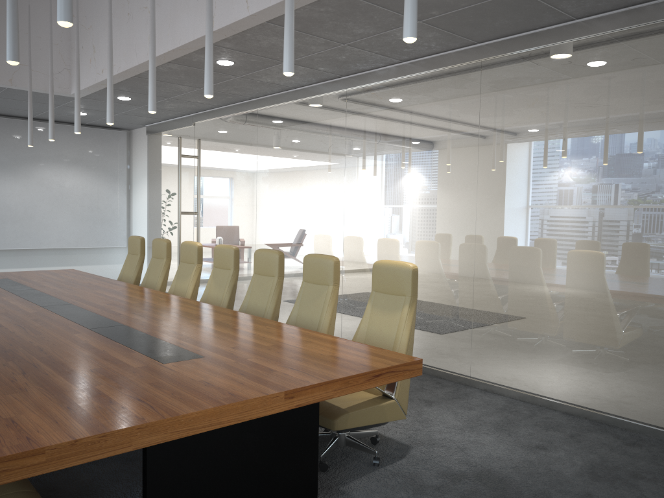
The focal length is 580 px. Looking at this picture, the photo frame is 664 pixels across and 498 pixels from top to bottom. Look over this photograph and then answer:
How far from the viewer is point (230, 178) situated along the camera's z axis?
30.9 feet

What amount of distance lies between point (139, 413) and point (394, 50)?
481 cm

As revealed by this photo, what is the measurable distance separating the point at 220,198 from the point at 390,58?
171 inches

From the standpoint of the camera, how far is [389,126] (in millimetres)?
6767

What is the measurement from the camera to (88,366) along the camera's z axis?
10.3ft

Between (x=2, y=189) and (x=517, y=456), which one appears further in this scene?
(x=2, y=189)

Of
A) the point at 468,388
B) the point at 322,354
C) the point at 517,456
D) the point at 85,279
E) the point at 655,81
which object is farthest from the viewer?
the point at 85,279

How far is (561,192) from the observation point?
521cm

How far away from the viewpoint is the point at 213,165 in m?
9.82

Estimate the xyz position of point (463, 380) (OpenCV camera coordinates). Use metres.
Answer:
(1.39, 1.39, 6.04)

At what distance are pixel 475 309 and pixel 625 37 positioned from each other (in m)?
2.81

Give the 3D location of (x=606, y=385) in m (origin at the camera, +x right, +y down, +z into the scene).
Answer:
(2.36, 1.17, 4.95)

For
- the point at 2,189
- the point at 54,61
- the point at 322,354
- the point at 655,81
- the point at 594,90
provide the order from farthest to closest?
the point at 2,189, the point at 54,61, the point at 594,90, the point at 655,81, the point at 322,354

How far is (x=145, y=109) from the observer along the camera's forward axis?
32.6 feet

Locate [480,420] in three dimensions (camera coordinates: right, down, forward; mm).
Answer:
(1286, 1488, 4989)

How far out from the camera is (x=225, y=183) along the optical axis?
31.3 feet

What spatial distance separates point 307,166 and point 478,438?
14.9ft

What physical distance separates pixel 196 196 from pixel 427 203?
5.26 meters

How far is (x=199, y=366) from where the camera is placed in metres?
3.20

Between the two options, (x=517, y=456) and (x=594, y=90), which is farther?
(x=594, y=90)

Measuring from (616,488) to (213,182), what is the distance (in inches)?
303

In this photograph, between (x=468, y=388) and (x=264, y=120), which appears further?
(x=264, y=120)

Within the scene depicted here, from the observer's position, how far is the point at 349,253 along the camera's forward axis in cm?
734
